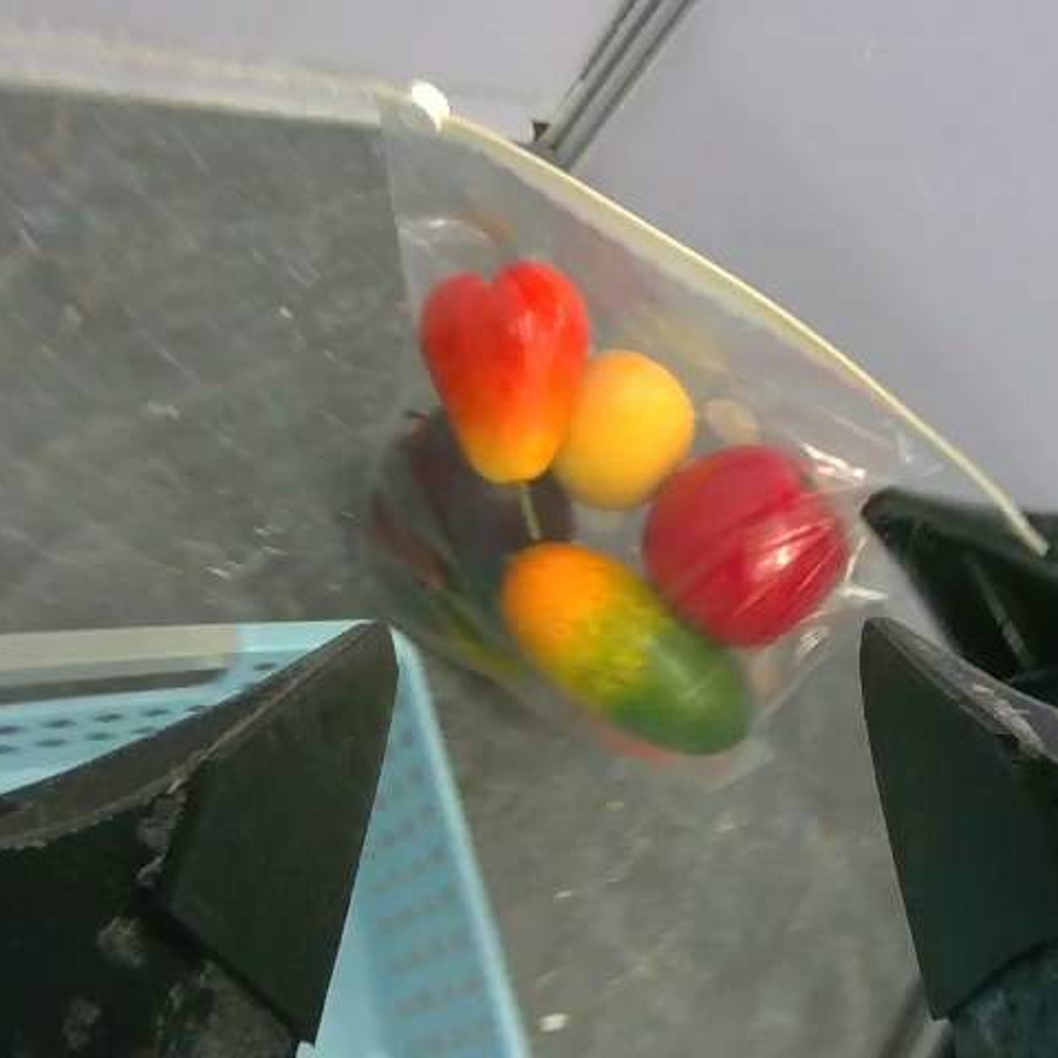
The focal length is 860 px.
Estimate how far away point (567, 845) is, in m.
0.426
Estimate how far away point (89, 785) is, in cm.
8.1
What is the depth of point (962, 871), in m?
0.104
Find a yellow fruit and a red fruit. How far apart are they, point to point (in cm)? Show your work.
Yellow fruit: pixel (631, 419), depth ≈ 33.0 cm
Red fruit: pixel (743, 538), depth ≈ 31.8 cm
Difference in the image plane ≈ 6.2 cm
Depth difference = 33.0 − 31.8 = 1.2 cm
Straight-line distance = √(difference in the image plane² + depth difference²) = √(6.2² + 1.2²) = 6.3 cm
